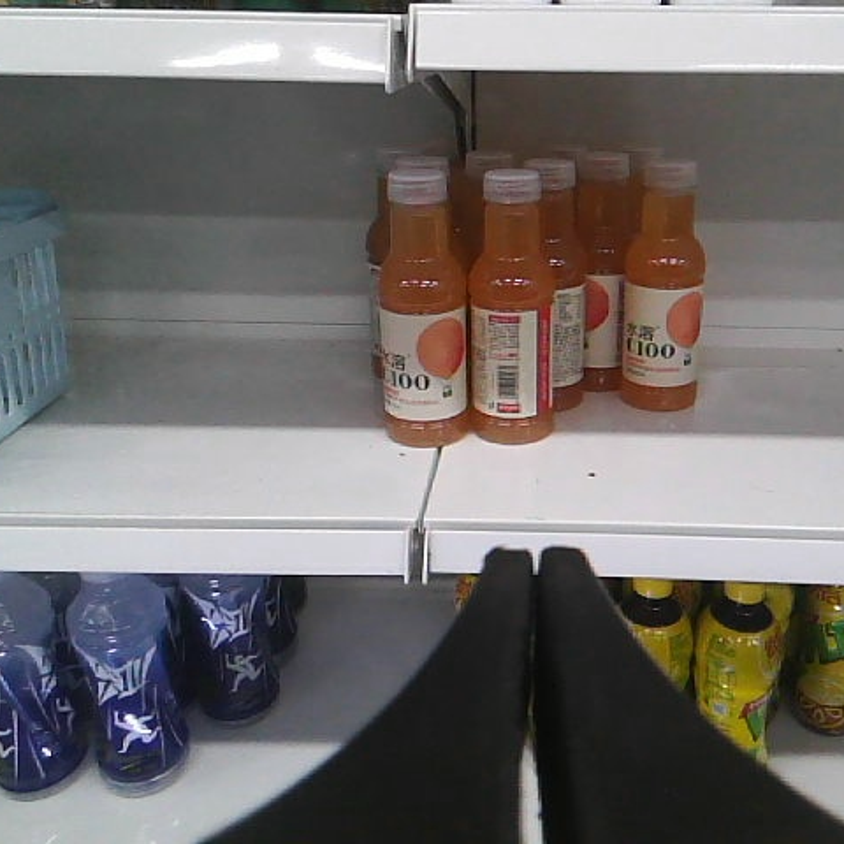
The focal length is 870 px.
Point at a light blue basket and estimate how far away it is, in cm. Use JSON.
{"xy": [20, 329], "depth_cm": 64.8}
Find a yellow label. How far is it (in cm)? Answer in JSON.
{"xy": [841, 625], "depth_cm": 73.5}
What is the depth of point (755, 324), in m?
0.855
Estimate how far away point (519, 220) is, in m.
0.605
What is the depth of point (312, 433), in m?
0.671
